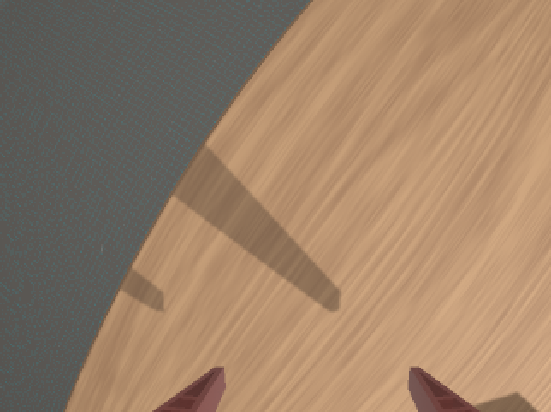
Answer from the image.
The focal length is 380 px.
Q: Relative to the gripper, where exactly is point <139, 252>: left/right, above/below, ahead/behind (meters)? Reply in plain English.
A: Expressed in the hand's own frame, the displacement to point <139, 252> is 0.086 m to the left, 0.050 m up and 0.025 m forward.
Q: Which way should the end effector shift to line up with point <538, 35>, left or right? Reply in plain English.
A: Relative to my fingers, point <538, 35> is on my right.
Q: Tell me the sideways distance I'd have to cover to line up with point <462, 308>. Measure in meters. Reply in plain English.
A: The lateral move that lines the hand up with point <462, 308> is 0.072 m to the right.
Q: Quick check: fingertips to point <462, 308>, along the approach axis, how far (meters)? Reply in plain English.
A: The forward offset of point <462, 308> from the gripper's fingertips along the gripper's axis is 0.028 m.
Q: What up/down adjustment of the end effector, in its own frame, centers it on point <538, 35> (meters)? Reply in plain English.
A: According to the wrist camera, point <538, 35> sits relative to the claw's center line at 0.165 m up.
